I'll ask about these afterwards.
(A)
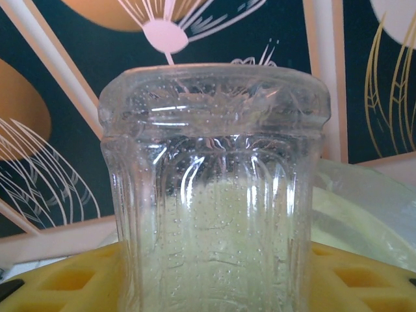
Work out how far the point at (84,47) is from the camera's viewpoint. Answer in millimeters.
344
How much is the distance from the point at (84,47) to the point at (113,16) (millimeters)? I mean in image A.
62
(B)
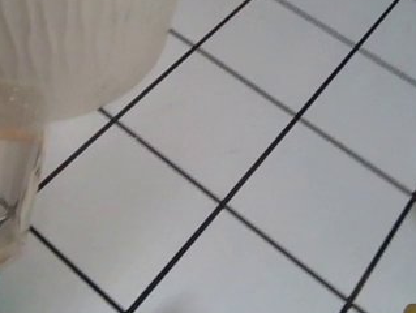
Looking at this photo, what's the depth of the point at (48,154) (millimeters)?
352
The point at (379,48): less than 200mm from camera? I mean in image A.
no
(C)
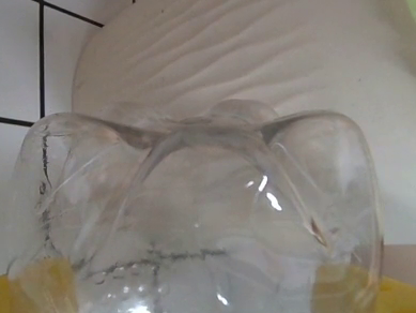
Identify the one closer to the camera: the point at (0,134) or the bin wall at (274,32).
bin wall at (274,32)
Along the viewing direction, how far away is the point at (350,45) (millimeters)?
175
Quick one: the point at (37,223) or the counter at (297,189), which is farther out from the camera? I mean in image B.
counter at (297,189)
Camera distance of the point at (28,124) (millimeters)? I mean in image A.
426
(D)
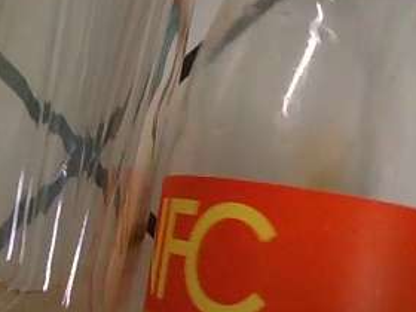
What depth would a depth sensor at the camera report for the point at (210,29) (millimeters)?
144
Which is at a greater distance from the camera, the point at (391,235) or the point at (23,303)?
point at (23,303)
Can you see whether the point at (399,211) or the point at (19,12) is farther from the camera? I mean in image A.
point at (19,12)
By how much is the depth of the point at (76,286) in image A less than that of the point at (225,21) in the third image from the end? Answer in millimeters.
377
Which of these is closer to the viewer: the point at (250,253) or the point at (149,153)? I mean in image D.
point at (250,253)
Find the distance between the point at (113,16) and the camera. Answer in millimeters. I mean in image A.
317
